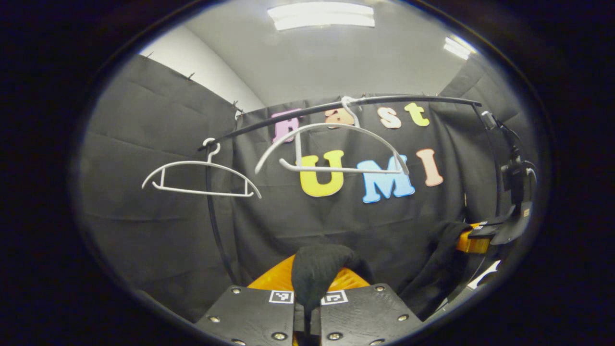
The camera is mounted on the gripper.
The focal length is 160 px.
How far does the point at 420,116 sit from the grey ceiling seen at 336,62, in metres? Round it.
1.83 m or so.
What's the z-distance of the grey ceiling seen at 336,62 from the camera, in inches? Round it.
Its depth is about 72 in.
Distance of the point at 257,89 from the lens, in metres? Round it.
It's roughly 2.47 m from the lens.
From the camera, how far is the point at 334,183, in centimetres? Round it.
The point at 334,183 sits about 99 cm away.
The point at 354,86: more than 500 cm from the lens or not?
no
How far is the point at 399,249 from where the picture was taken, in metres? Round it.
It's about 0.73 m away.
